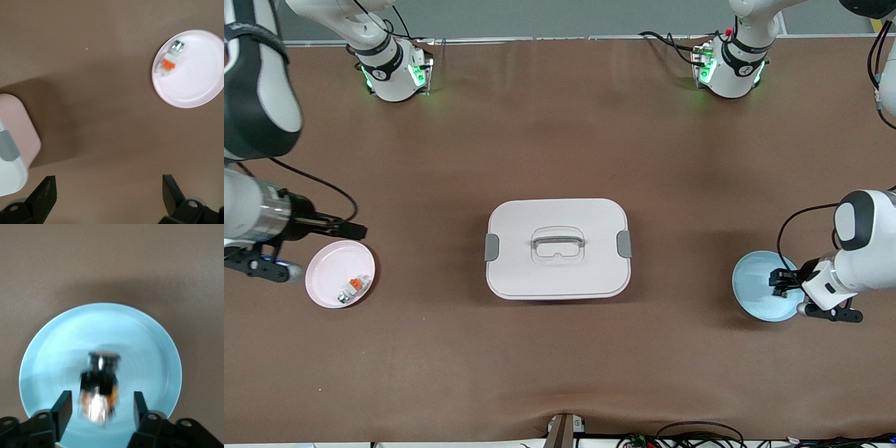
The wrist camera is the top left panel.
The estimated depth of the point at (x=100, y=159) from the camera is 549 mm.
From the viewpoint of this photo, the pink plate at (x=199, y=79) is 445 mm away.
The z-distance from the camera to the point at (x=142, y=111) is 488 mm.
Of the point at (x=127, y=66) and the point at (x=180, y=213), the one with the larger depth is the point at (x=127, y=66).
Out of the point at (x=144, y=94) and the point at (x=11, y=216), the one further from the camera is the point at (x=144, y=94).
